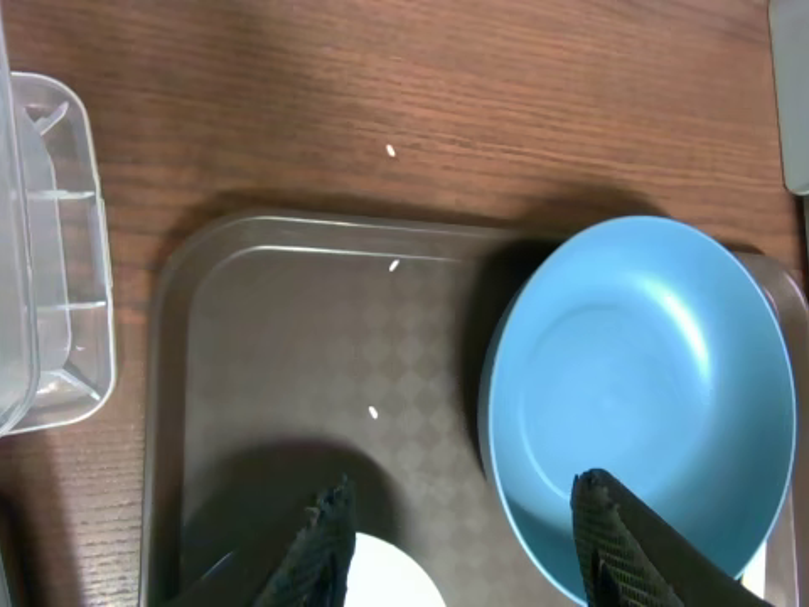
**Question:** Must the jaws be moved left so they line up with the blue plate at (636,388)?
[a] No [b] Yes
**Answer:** a

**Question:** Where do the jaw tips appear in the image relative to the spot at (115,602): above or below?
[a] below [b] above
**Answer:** b

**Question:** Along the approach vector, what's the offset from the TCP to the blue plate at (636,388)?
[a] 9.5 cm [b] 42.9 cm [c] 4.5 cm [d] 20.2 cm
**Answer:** d

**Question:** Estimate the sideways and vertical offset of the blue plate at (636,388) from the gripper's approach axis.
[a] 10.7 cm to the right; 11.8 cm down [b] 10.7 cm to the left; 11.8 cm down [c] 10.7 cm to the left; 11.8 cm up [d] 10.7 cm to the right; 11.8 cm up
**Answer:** a

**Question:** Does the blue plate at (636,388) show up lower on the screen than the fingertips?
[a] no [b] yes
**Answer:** a

